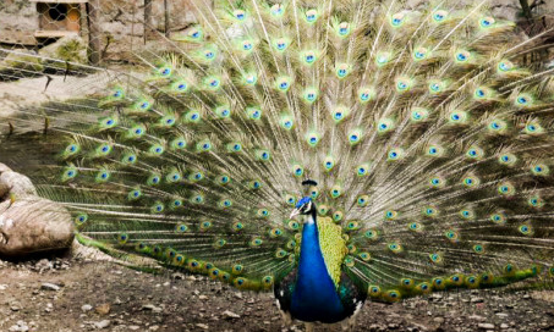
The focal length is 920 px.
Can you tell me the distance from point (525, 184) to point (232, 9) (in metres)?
1.72

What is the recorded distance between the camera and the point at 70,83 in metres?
8.30

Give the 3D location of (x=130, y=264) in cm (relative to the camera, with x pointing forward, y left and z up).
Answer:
(464, 75, -50)

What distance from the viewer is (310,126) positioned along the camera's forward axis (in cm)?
445

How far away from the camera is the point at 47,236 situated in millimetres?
5268

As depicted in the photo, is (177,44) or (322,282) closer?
(322,282)

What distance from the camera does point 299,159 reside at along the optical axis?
440 cm

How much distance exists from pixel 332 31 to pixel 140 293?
180 cm

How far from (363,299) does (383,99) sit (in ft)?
3.26

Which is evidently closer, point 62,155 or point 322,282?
point 322,282

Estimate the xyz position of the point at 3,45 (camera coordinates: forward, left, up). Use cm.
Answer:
(1002, 303, 133)

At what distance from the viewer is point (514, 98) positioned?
445 centimetres

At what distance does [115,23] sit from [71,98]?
283 centimetres

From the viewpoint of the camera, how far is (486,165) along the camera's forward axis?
14.5 ft

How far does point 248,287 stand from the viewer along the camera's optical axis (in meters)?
4.29

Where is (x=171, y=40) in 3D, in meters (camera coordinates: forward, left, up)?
(5.03, 0.58, 0.69)

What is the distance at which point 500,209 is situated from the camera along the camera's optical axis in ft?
14.3

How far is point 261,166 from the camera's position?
447cm

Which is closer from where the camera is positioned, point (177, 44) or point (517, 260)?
point (517, 260)

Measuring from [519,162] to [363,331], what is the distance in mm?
1171

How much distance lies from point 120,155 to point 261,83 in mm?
827
